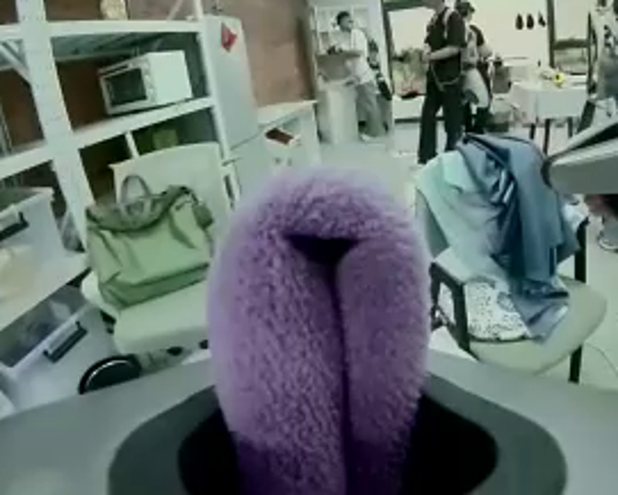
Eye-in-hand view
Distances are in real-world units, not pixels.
Could you work out the distance between point (87,386) and point (80,80)?

That's roughly 1.55 m.

Measure how far point (181,33) and point (516,236) are from each other.

It comes to 1.89 m.

From where this photo was taken, how far away is point (87,386)?

Roughly 1.15 m.

the depth at point (516,236)?

Estimated at 0.88 m.

How far from the camera would you say point (242,7) is?

3.01 m.

Need depth of point (306,17) from the camera.

4.49 m or so.

What is the depth value of point (208,252)?

The depth is 1.29 m.

